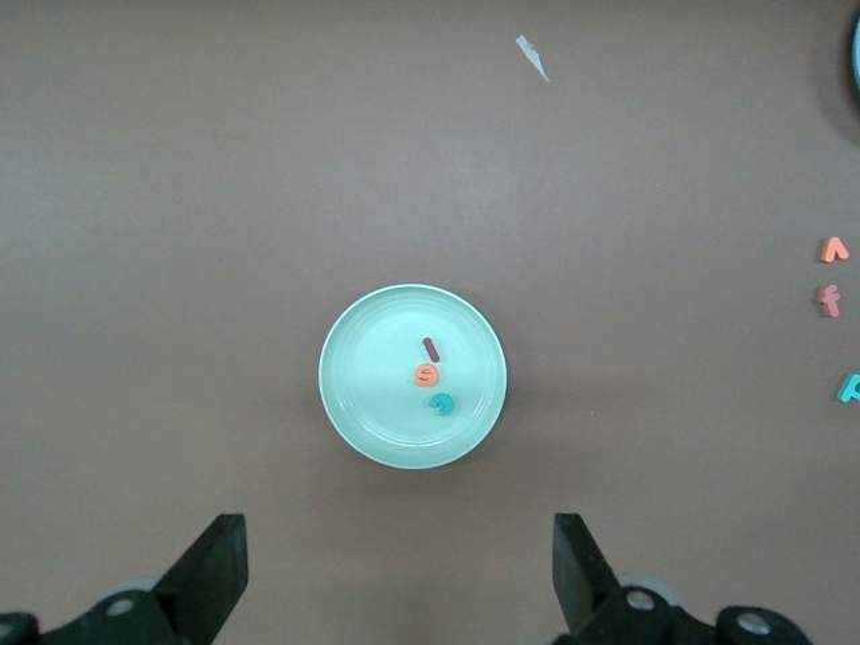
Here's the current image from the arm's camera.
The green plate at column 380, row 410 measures 19.6cm across.
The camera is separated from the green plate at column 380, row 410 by 56.8cm.
